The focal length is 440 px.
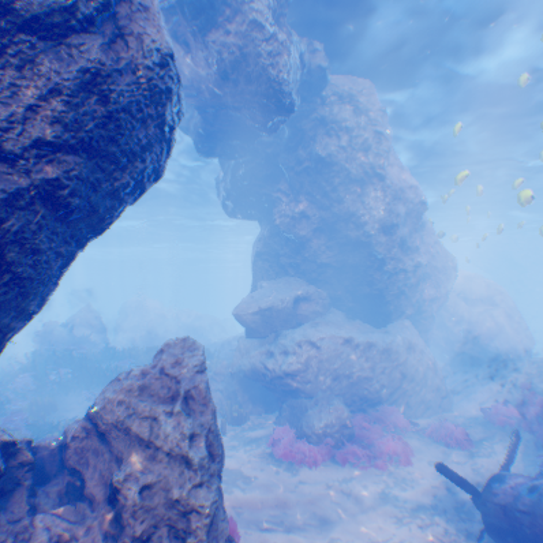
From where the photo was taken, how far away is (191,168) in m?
26.6

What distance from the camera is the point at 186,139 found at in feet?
72.7

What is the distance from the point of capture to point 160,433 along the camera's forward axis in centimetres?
602

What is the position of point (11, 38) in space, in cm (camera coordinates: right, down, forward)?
(-277, -248, 465)

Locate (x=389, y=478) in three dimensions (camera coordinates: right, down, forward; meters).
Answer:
(3.22, 5.63, 11.92)

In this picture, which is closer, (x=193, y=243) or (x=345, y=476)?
(x=345, y=476)

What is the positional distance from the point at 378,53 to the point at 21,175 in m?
13.4

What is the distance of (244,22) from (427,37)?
6942mm

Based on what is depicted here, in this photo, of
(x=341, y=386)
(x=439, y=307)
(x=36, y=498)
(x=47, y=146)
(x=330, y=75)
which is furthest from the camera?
(x=439, y=307)

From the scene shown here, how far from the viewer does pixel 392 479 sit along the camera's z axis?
11.9 m

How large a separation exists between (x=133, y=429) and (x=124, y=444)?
27 centimetres

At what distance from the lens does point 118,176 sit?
598 cm

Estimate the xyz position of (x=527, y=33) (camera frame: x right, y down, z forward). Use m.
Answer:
(8.05, -7.49, 13.65)

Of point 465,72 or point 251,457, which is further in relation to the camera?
point 465,72

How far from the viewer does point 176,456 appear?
232 inches

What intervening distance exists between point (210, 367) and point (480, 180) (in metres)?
21.6

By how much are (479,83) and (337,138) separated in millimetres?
6224

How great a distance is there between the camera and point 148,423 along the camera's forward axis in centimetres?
613

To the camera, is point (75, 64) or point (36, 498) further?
point (36, 498)

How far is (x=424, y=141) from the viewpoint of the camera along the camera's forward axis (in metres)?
22.3

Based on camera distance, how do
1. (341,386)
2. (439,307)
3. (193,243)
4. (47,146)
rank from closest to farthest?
(47,146)
(341,386)
(439,307)
(193,243)

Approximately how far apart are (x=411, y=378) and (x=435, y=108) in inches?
449

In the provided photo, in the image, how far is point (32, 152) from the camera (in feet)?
16.0
